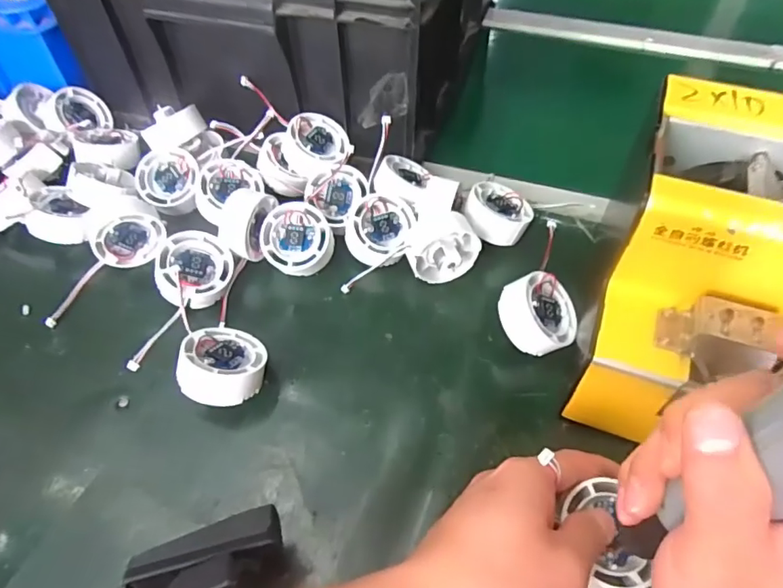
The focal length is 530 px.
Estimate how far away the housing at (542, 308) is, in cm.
37.0
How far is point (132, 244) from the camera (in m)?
0.42
